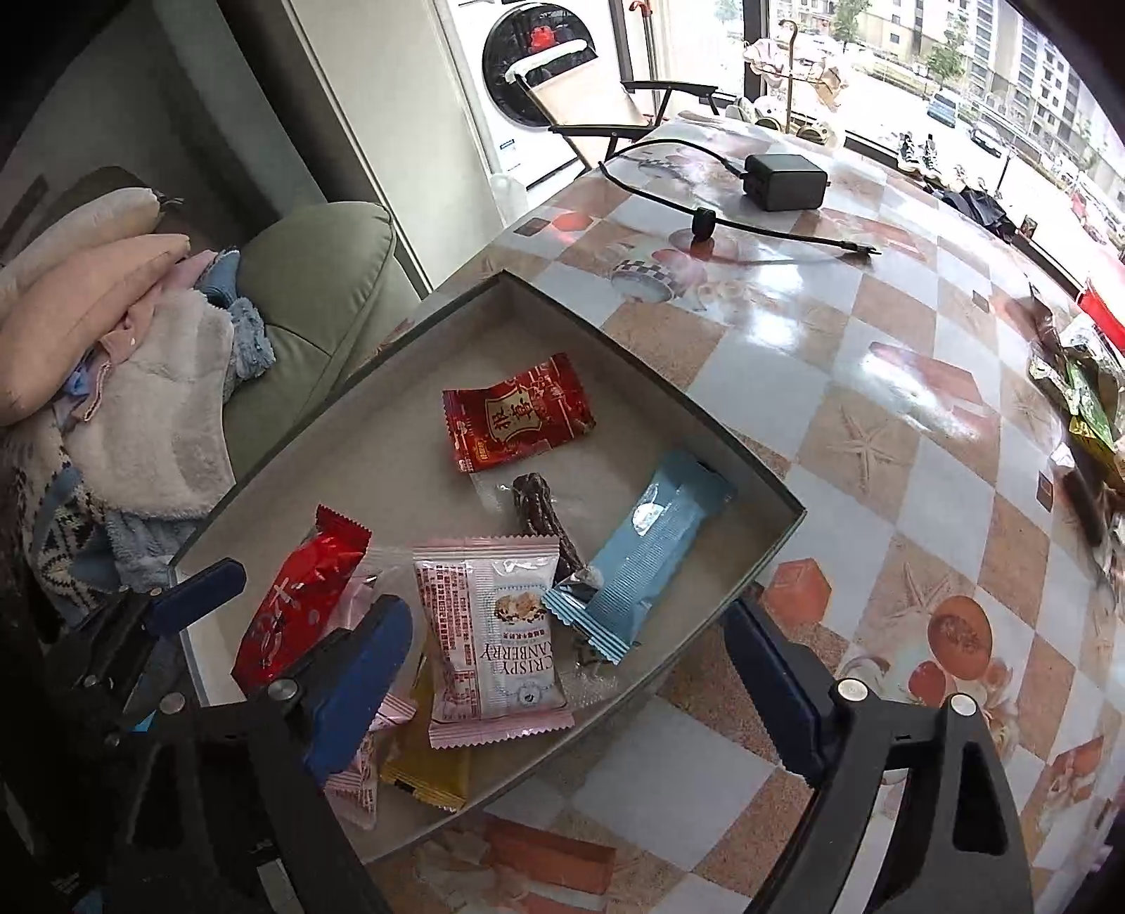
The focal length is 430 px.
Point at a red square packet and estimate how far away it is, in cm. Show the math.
Pixel: (520, 415)
Edges: (449, 436), (584, 392)
Span in the image = sqrt((584 - 449)**2 + (436 - 392)**2) = 142 px
Real span ~ 7.0 cm
Depth = focal length * real span / span in the image = 430 * 7.0 / 142 = 21.2 cm
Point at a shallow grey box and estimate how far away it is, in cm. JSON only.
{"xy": [653, 396], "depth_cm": 19.2}
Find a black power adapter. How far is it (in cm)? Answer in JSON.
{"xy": [785, 181], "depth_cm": 25.2}
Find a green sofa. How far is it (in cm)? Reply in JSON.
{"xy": [316, 280], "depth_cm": 47.0}
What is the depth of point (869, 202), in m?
0.274
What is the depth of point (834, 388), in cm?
20.4
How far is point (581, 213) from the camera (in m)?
0.301
